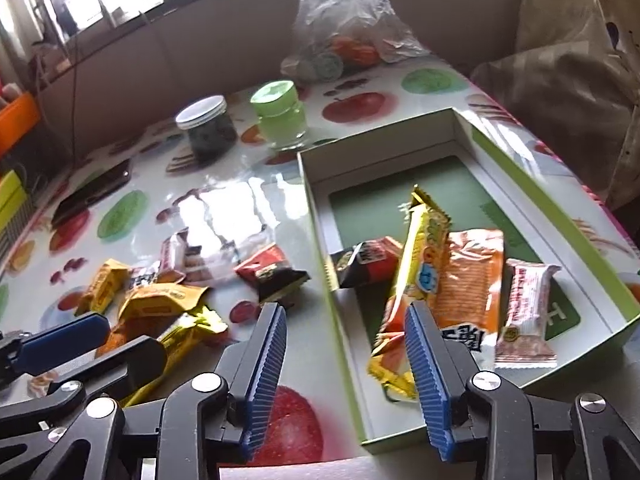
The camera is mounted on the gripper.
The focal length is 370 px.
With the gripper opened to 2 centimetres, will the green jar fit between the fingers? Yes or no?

no

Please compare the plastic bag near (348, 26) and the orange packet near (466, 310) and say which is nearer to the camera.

orange packet

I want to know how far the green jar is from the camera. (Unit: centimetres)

39.2

